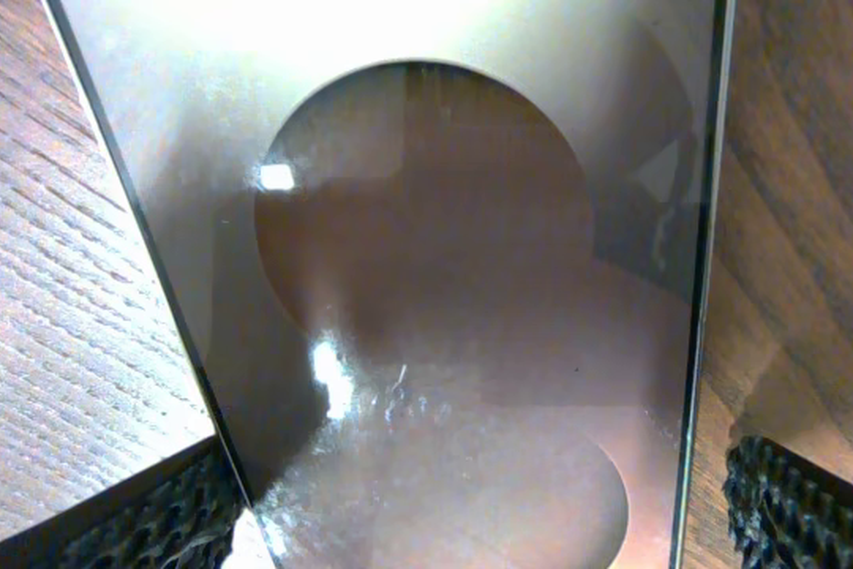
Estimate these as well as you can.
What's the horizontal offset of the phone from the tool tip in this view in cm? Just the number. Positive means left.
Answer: 1
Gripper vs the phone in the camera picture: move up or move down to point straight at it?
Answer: up
